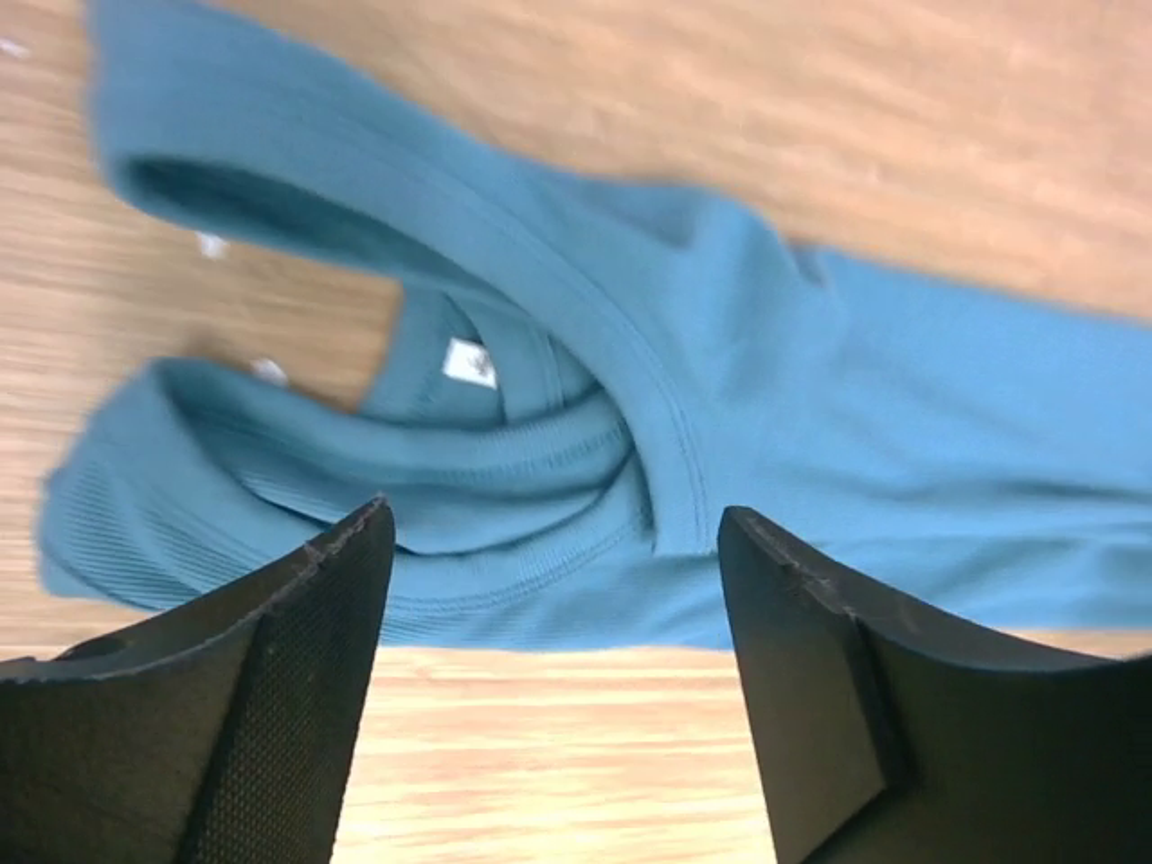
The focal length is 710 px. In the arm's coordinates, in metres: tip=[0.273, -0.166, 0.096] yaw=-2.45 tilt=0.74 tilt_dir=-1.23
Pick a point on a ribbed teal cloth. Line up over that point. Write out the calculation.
Ribbed teal cloth: at (621, 360)
Spot straight below the gripper: (490, 448)
Offset right in the picture ≈ 0.038 m
Offset up in the picture ≈ 0.027 m
Picture right, in the arm's axes = (cos(yaw), sin(yaw)) = (cos(-2.45), sin(-2.45)) = (-0.770, -0.638)
Picture up, in the arm's axes = (-sin(yaw), cos(yaw)) = (0.638, -0.770)
Move = offset right × picture right + offset up × picture up = 0.038 × (-0.770, -0.638) + 0.027 × (0.638, -0.770) = (-0.012, -0.045) m
Goal = tip + move = (0.273, -0.166) + (-0.012, -0.045) = (0.261, -0.211) m
Length of the move = √((-0.012)² + (-0.045)²) = 0.047 m
Lined up before the move (within 0.02 m)? 0.047 ≥ 0.02, so no
